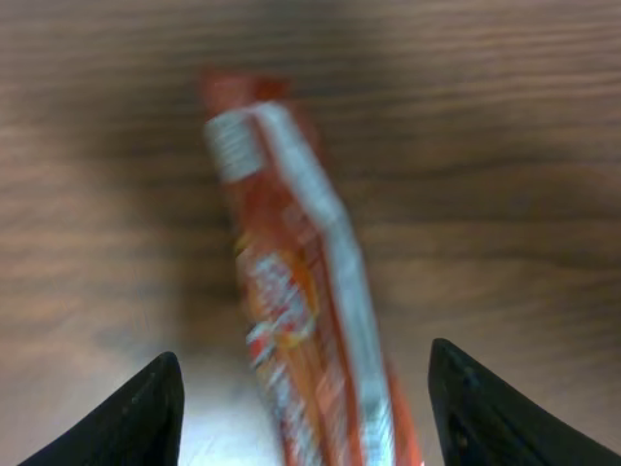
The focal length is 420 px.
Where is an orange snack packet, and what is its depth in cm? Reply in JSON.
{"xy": [325, 377], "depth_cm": 15.2}
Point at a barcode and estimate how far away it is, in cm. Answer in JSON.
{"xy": [229, 136], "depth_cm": 16.4}
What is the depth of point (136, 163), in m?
0.163
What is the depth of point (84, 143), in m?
0.162
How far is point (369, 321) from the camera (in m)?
0.159
